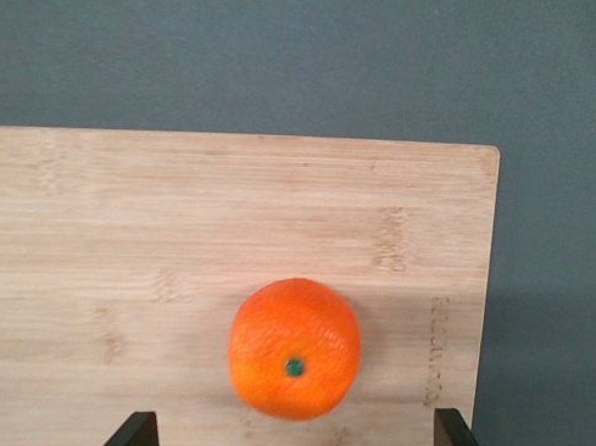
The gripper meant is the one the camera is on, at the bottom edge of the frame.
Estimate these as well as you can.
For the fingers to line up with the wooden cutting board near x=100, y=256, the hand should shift 11.4 cm to the left.
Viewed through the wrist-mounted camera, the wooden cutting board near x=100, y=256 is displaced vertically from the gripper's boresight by 5.7 cm up.
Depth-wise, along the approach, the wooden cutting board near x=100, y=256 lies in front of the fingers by 9.8 cm.
